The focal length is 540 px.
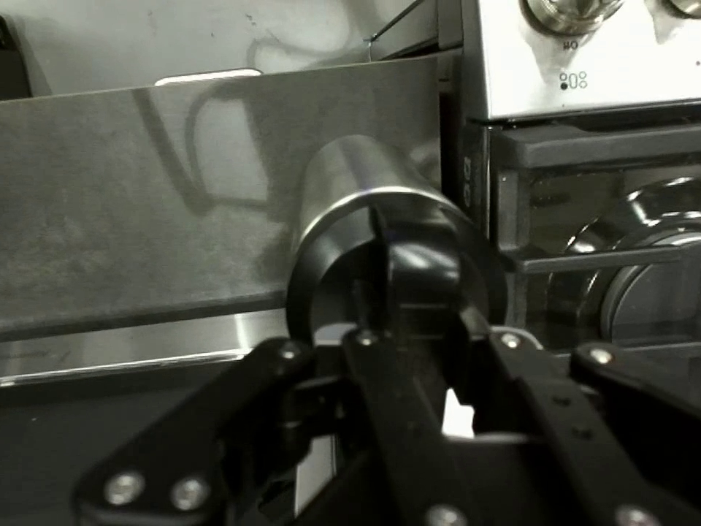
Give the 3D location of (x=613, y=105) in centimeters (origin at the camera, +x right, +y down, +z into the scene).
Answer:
(14.0, -8.4, 29.7)

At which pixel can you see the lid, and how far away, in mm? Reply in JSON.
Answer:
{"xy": [304, 288], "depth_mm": 175}

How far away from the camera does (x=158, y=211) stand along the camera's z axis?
38.2 cm

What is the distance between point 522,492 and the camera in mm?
86

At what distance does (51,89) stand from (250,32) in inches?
18.54

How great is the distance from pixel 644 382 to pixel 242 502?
85mm

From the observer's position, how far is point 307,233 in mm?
183

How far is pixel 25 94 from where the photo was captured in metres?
1.124

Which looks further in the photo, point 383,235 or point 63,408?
point 63,408

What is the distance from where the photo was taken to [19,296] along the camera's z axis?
398 millimetres

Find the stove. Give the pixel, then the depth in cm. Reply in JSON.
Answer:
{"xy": [636, 131], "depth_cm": 28.1}

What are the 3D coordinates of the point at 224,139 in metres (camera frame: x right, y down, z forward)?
(-0.088, -0.086, 0.370)

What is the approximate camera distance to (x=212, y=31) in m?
1.162

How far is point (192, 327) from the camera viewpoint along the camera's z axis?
1.225ft

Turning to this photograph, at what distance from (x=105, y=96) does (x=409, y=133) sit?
21.0cm

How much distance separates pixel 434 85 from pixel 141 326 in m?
0.269

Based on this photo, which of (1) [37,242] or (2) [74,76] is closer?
(1) [37,242]

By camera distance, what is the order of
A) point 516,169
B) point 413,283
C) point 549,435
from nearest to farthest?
point 549,435 < point 413,283 < point 516,169

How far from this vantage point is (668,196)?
36.3 centimetres
